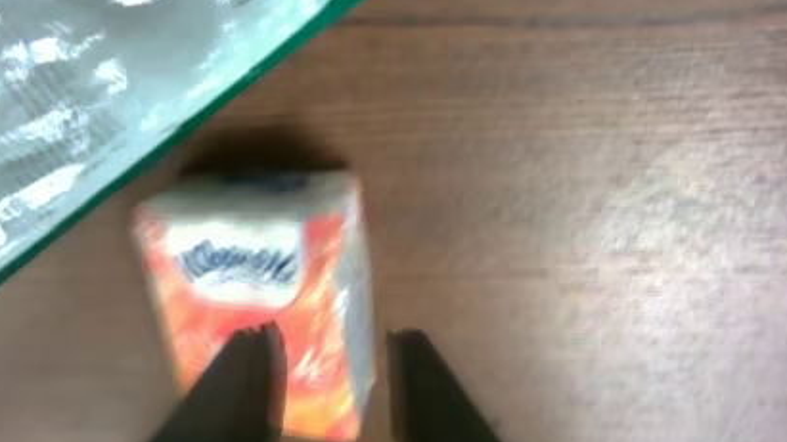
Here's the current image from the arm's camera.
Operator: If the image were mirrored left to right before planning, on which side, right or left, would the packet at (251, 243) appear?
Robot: right
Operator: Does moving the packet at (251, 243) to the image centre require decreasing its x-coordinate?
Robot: no
